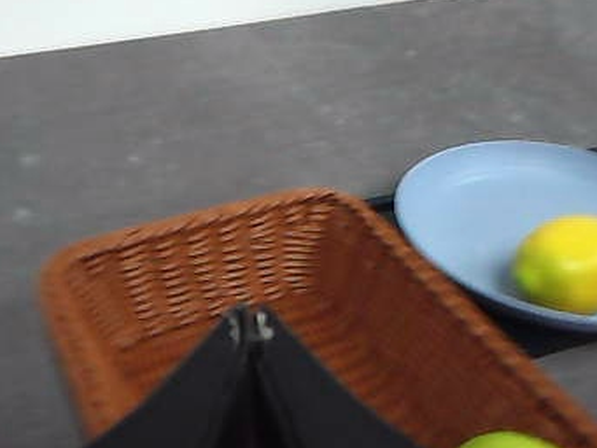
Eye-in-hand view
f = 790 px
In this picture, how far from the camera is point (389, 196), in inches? 23.0 in.
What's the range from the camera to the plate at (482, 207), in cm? 57.7 cm.
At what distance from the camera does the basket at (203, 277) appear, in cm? 46.2 cm.
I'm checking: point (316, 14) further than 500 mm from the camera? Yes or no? Yes.
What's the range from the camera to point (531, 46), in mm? 835 mm.
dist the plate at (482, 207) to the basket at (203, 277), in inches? 8.8 in.
